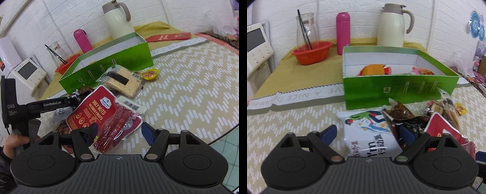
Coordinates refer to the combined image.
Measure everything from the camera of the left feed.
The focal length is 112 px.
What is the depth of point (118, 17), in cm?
46.0
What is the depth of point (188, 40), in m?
0.320
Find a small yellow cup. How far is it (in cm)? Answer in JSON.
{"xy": [150, 74], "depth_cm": 23.1}
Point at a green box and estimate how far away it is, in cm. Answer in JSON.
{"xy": [113, 62], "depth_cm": 27.5}
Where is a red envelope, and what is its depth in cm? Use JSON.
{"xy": [169, 36], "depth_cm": 41.1}
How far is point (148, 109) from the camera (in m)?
0.187
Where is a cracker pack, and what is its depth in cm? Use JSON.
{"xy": [123, 82], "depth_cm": 22.1}
